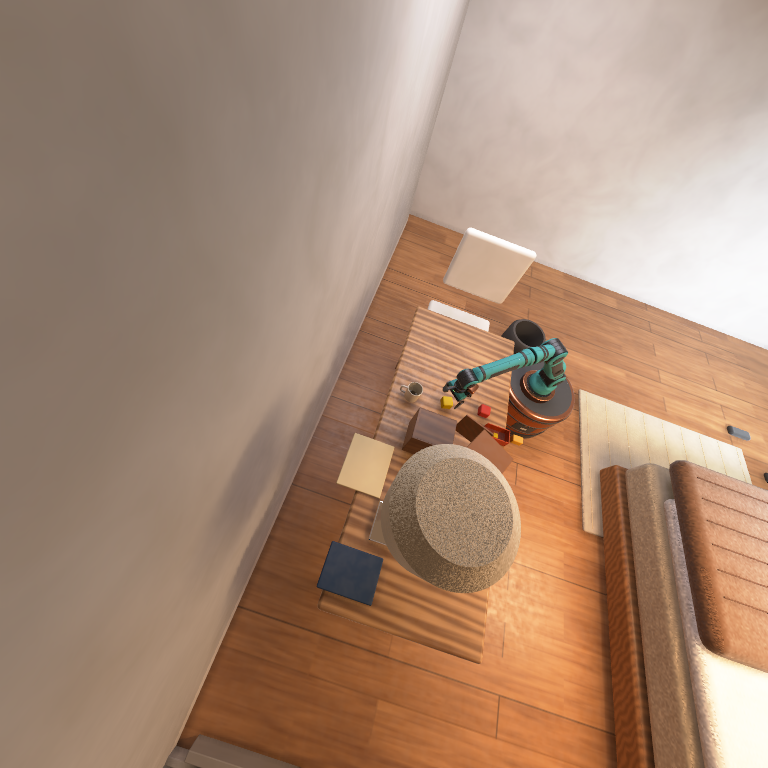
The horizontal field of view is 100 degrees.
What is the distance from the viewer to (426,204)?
3.75 meters

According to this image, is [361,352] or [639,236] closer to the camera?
[361,352]

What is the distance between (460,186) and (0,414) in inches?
159.22

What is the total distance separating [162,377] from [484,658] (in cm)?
240.5

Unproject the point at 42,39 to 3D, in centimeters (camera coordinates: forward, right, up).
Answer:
(22.7, -24.1, 24.3)

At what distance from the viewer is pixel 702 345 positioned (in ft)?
12.49

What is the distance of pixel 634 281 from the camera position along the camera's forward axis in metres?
3.80

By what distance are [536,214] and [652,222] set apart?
1.11 meters

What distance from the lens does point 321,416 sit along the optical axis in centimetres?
246.3

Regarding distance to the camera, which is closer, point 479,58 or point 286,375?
point 286,375

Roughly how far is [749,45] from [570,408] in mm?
2775

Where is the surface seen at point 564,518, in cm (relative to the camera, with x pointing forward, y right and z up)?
(245.7, 138.1, -102.9)

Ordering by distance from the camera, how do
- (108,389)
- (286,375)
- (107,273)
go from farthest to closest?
(286,375)
(108,389)
(107,273)

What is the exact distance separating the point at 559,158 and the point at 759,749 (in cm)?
412.8

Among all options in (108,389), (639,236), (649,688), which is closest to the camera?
(108,389)

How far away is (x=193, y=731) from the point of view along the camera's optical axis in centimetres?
157.0

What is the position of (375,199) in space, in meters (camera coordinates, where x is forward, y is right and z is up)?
(1.549, -0.041, 0.890)

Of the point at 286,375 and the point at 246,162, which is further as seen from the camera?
the point at 286,375

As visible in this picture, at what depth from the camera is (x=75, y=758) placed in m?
0.64

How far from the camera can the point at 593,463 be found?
8.856ft

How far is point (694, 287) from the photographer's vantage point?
3659 millimetres

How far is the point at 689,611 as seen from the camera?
5.730ft

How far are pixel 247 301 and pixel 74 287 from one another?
357 mm
